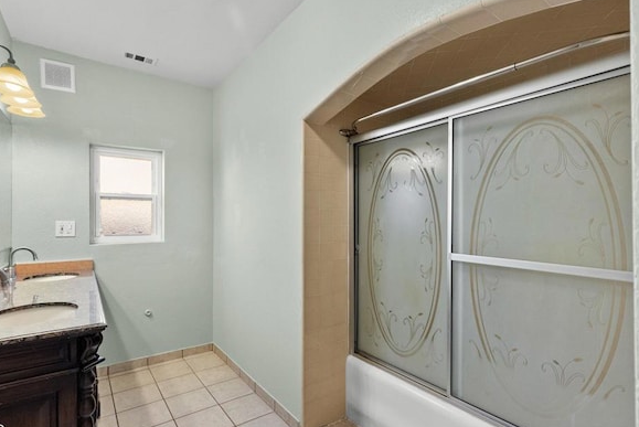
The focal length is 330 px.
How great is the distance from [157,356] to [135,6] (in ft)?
9.32

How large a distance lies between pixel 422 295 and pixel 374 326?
46cm

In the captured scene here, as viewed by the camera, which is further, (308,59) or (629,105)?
(308,59)

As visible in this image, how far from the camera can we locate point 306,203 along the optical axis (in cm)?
209

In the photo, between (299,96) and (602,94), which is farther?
(299,96)

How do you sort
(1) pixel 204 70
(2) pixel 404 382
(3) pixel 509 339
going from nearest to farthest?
(3) pixel 509 339 < (2) pixel 404 382 < (1) pixel 204 70

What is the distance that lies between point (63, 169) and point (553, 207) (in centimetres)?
328

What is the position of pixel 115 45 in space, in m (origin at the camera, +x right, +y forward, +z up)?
(-1.58, 2.53, 1.30)

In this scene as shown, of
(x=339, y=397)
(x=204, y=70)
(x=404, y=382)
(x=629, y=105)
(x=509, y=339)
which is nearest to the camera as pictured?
(x=629, y=105)

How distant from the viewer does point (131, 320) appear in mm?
2927

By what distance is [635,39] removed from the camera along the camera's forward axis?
664mm

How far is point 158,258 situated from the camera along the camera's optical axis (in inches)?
121

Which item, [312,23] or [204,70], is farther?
[204,70]

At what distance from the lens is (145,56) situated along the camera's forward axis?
2.71 metres

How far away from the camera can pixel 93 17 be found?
2.18 m

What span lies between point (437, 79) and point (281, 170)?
48.5 inches

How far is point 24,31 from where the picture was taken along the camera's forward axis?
2326 millimetres

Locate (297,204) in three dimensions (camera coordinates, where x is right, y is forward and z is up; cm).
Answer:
(-14, 212, 6)

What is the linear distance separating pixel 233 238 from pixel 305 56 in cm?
167

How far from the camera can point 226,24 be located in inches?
90.4

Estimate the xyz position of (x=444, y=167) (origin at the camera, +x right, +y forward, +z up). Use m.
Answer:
(0.65, 1.75, 0.24)

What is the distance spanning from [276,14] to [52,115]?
6.42ft

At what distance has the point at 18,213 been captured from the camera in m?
2.44
